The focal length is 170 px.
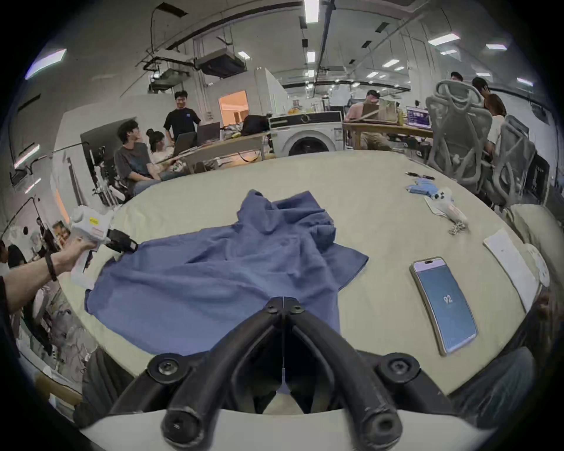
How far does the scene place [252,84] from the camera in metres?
4.441

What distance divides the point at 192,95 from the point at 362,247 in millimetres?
6852

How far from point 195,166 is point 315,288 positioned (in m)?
1.765

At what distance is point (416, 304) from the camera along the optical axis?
15.7 centimetres

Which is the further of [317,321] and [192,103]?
[192,103]

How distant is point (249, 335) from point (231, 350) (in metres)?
0.013

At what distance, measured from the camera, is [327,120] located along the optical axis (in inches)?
43.98

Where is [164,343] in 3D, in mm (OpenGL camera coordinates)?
(-151, -152, -143)

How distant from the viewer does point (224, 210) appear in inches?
18.31

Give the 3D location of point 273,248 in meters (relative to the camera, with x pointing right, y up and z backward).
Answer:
(-0.014, -0.037, -0.268)

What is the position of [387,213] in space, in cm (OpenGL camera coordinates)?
(23.9, 2.7, -33.0)

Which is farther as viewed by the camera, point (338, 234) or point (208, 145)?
point (208, 145)

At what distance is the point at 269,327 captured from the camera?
0.264 feet

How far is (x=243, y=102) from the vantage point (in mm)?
4870

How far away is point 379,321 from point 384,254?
12.2 centimetres

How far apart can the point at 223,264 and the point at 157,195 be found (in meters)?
0.912

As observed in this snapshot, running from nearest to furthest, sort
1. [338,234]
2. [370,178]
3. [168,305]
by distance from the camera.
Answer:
[168,305] < [338,234] < [370,178]

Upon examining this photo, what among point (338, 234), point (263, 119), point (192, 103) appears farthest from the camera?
point (192, 103)

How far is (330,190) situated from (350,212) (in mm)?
136

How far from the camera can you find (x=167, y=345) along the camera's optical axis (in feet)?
0.463

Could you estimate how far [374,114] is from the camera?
1037 mm

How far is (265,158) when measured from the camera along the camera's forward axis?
4.620ft
